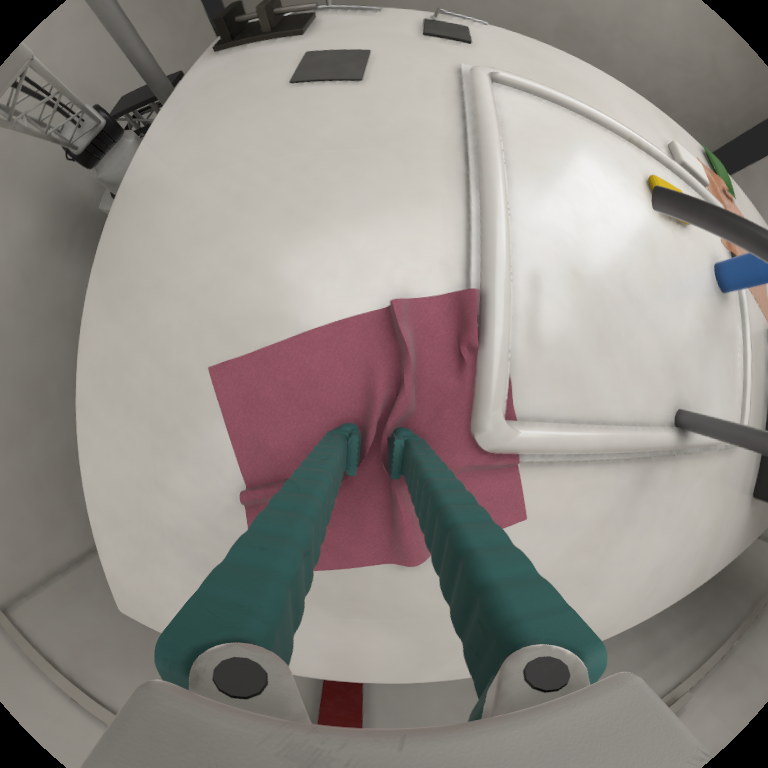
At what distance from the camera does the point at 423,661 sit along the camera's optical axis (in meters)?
0.319

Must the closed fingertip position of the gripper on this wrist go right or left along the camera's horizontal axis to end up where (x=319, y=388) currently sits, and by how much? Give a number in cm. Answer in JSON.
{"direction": "left", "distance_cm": 5.7}

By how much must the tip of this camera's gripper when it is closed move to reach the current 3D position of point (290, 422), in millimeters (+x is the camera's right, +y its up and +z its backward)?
(-89, 25, -10)

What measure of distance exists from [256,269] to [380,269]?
140mm

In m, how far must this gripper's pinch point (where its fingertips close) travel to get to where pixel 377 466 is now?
0.026

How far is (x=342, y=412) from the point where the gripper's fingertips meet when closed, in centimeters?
5.1

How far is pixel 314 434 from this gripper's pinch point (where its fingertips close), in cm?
6.6

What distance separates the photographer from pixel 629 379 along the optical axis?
12.28 inches

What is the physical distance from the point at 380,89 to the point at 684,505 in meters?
0.902

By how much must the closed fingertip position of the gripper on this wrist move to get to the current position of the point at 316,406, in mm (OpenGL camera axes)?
(-61, 43, -10)

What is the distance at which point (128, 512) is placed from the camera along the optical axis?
298mm

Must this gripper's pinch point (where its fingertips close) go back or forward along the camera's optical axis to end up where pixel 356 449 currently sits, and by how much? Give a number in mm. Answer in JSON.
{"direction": "back", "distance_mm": 34}

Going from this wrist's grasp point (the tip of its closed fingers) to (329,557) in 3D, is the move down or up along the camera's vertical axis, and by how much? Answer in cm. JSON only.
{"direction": "down", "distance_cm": 13.8}

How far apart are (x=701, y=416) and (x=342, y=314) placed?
533 millimetres

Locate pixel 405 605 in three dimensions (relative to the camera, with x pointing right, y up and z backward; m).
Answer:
(0.028, -0.287, -0.315)

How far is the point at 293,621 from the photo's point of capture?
0.224ft

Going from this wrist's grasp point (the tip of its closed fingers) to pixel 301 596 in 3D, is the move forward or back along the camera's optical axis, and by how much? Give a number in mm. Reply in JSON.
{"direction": "back", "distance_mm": 218}

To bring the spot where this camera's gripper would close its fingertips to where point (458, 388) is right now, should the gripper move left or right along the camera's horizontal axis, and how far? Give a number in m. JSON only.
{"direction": "right", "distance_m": 0.086}

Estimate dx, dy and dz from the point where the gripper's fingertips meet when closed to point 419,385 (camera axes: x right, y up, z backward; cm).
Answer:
(4.6, 6.4, -1.3)

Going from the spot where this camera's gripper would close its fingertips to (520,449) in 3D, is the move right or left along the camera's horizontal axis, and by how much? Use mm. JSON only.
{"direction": "right", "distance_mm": 154}
